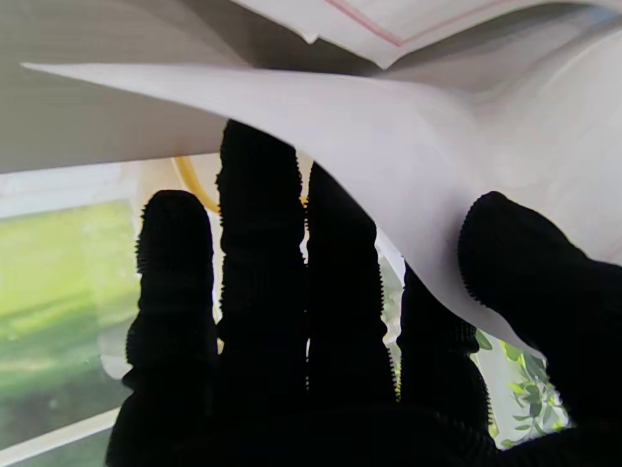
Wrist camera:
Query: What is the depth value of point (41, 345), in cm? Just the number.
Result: 28.3
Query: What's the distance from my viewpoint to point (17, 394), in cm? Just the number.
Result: 27.3
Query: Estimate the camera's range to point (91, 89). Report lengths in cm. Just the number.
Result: 16.1
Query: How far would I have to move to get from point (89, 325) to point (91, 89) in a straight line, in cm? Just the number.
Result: 21.5
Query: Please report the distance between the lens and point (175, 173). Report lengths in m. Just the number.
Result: 0.354
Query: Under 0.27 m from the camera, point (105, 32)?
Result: Yes.
